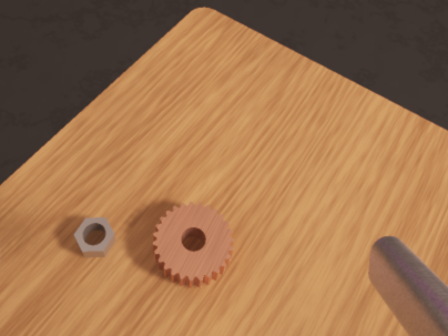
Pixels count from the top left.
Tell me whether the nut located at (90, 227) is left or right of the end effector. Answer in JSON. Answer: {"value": "left"}
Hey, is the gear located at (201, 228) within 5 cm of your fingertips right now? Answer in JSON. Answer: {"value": false}
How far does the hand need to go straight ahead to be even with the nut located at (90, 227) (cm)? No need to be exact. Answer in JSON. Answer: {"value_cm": 9}
